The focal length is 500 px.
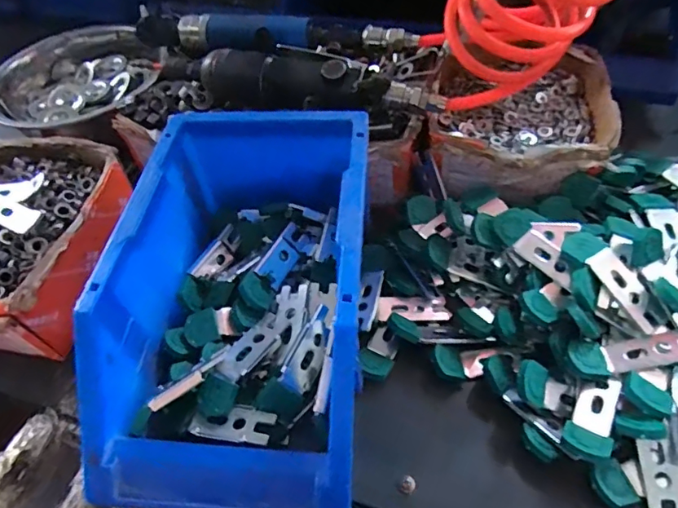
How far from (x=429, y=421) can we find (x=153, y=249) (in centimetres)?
20.9

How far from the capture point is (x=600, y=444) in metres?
0.281

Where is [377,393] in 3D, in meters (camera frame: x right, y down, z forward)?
(0.026, 0.094, 0.342)

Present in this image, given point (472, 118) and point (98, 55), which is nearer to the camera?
point (472, 118)

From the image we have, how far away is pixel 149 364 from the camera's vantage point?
1.071 feet

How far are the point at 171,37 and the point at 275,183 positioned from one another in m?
0.220

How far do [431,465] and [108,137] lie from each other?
434 millimetres

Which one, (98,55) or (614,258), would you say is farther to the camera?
(98,55)

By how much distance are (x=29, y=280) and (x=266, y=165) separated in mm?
185

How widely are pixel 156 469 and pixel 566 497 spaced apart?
23.6 centimetres

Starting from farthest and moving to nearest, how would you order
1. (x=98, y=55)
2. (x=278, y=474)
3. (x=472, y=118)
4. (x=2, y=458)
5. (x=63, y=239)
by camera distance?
(x=98, y=55) → (x=472, y=118) → (x=63, y=239) → (x=2, y=458) → (x=278, y=474)

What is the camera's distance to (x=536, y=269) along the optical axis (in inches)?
13.81

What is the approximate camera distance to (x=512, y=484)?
11.97 inches

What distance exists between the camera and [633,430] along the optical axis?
28.8cm

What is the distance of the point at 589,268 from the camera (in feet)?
1.080

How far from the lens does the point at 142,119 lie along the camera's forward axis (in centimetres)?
44.3

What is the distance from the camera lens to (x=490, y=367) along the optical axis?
33.1 centimetres

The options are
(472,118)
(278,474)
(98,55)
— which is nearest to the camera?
(278,474)

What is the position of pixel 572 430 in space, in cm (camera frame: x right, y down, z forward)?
(13.1, 9.9, 28.7)

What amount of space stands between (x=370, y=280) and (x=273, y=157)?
12.2 cm

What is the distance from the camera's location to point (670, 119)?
0.503m

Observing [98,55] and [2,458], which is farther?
[98,55]

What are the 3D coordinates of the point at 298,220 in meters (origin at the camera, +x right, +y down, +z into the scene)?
(-0.034, -0.028, 0.416)
